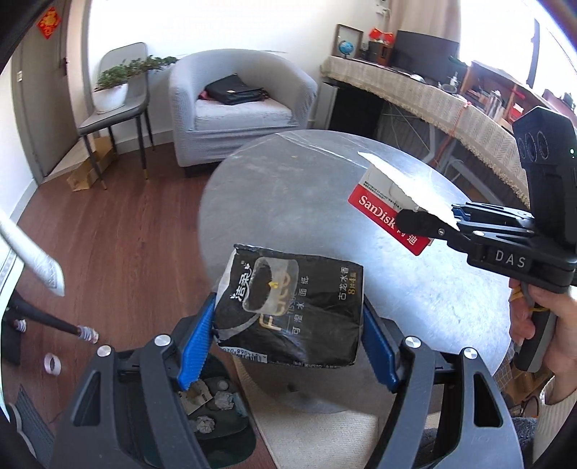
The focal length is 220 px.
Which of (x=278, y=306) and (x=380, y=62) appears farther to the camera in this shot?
(x=380, y=62)

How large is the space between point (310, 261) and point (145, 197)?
116.3 cm

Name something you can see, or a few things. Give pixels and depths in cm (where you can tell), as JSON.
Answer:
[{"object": "black tissue pack", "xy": [292, 306], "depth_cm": 10.1}, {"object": "cloth-covered desk", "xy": [450, 105], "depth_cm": 62.3}, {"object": "dark green bin", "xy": [249, 438]}, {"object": "package", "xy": [382, 212], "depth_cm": 16.6}, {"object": "grey armchair", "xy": [234, 108], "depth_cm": 92.4}, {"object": "round grey marble table", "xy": [288, 187], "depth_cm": 26.1}]

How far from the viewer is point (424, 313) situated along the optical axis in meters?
0.169

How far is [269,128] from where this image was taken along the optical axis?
999 millimetres

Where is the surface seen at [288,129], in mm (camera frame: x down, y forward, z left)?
(-562, 1043, -9)

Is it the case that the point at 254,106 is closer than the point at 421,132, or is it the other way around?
the point at 254,106

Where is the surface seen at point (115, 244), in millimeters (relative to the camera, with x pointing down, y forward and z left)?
(23, 762, 749)

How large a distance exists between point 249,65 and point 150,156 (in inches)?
35.19

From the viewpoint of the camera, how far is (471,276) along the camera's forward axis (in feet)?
0.675

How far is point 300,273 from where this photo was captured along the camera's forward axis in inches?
4.34

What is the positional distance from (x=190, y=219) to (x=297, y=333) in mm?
933

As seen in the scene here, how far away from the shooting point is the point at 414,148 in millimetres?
1310

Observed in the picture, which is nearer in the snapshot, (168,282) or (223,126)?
(168,282)

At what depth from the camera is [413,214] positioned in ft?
0.463

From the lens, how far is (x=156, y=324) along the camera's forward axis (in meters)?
0.596

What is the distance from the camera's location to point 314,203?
0.812 ft
